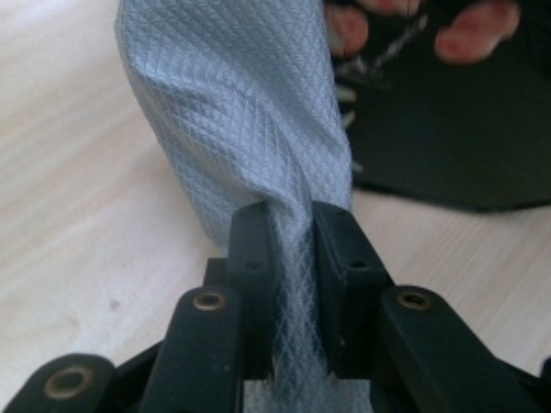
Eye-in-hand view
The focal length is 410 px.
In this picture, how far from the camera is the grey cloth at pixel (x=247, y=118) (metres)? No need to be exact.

0.09 metres

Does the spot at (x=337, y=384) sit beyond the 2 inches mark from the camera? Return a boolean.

true

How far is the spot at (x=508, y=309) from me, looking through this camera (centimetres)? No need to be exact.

17 centimetres

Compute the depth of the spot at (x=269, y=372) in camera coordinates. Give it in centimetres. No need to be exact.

8 centimetres

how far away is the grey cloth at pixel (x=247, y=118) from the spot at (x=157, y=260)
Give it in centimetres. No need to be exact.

8 centimetres

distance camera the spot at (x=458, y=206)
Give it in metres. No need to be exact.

0.18 metres

